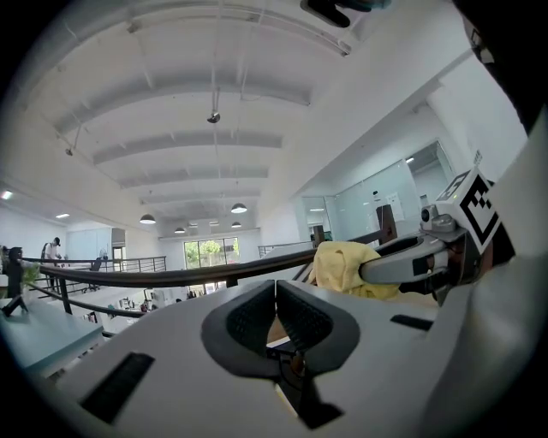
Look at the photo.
[request] Let me know how far beyond the cloth @ (342, 266) point (294, 153) sits along the viewing direction. (Unit: meters) Format: JSON
[reply] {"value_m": 2.70}
[request] Estimate how far point (360, 177) lies from point (202, 126) in the physical scene. (Unit: meters) Format: JSON
[reply] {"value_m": 4.22}
